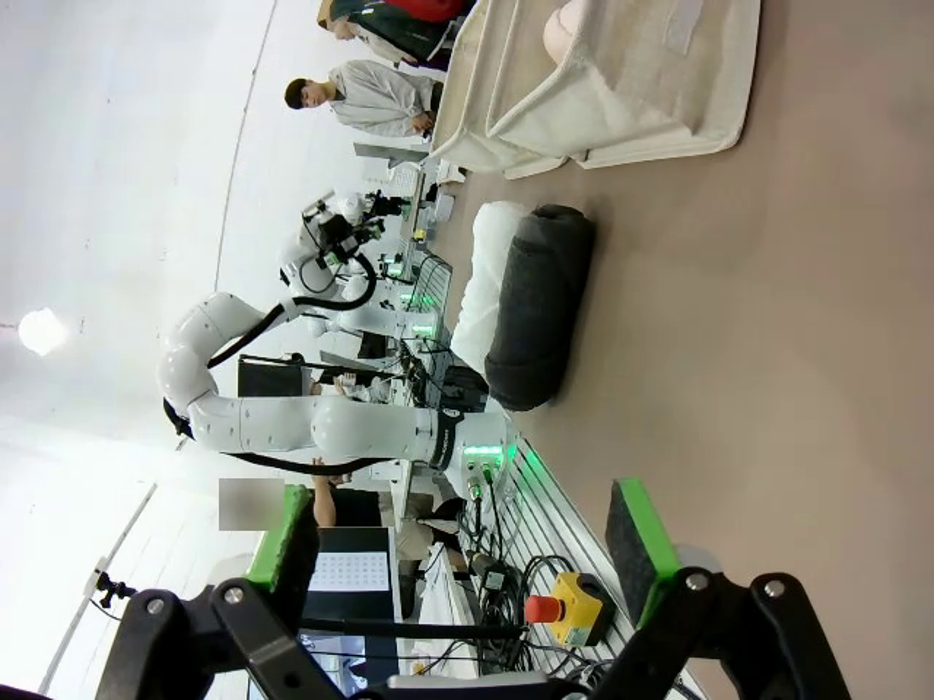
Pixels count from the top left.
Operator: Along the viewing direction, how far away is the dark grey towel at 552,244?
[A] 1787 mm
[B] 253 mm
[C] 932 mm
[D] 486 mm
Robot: [D] 486 mm
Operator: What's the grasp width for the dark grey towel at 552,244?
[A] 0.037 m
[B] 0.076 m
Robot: [B] 0.076 m
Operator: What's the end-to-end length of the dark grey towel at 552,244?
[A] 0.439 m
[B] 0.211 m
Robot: [B] 0.211 m
